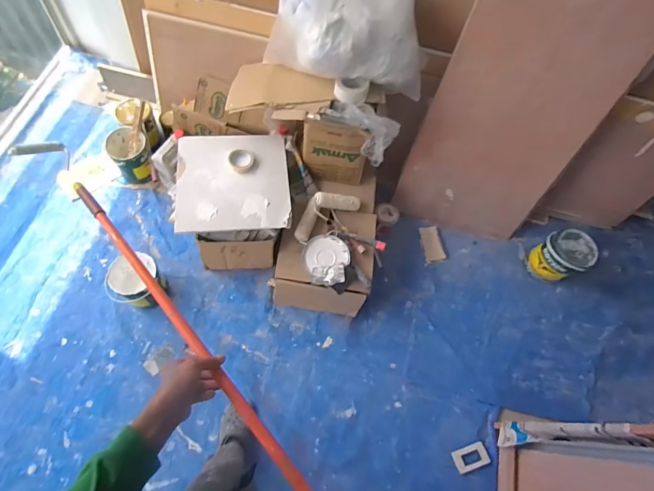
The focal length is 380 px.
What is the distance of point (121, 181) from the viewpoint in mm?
1684

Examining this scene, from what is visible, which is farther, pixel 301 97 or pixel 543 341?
pixel 543 341

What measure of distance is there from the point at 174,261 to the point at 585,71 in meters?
1.63

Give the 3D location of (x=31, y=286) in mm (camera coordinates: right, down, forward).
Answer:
(-1225, 168, 1451)

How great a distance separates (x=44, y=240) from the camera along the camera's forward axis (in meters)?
1.52

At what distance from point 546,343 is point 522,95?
97.9 centimetres

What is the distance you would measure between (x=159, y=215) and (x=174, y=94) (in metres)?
0.62

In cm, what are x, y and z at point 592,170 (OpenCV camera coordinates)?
(109.4, -31.2, 172.3)

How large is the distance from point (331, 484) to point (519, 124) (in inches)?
57.68

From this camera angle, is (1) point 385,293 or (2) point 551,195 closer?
(1) point 385,293

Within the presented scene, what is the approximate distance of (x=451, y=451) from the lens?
1.44m

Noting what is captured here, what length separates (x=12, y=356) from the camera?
1.28m

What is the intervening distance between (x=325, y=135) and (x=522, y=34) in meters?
0.70

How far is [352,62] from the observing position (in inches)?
48.48

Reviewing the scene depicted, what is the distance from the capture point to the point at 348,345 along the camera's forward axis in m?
1.53

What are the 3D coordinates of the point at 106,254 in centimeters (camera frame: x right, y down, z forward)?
(-95.0, 3.9, 154.1)

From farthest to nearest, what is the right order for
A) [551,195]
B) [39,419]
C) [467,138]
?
[551,195] → [467,138] → [39,419]

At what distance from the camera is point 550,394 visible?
1.56 m

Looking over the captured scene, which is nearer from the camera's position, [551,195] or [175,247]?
[175,247]

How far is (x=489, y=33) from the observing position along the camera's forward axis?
52.60 inches

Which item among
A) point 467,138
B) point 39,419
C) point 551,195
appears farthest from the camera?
point 551,195

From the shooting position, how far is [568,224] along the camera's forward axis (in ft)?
6.33

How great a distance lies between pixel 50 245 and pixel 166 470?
3.433 ft
